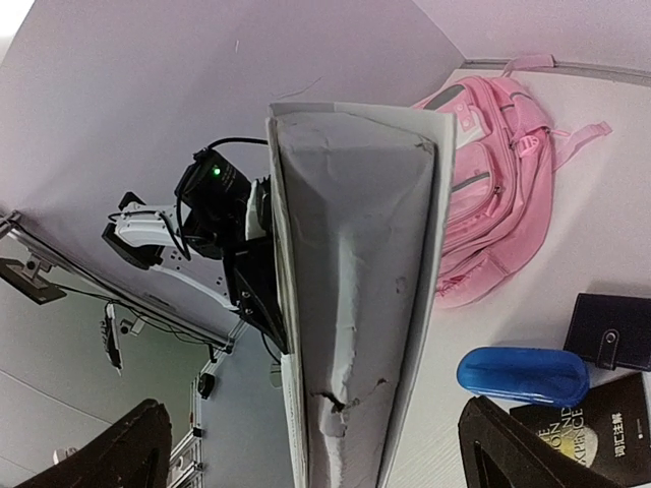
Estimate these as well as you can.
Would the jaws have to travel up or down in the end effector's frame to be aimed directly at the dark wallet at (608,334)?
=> down
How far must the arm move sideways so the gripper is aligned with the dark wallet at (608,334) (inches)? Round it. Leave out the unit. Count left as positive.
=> -12
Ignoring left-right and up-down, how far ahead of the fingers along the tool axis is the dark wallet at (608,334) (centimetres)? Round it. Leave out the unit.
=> 13
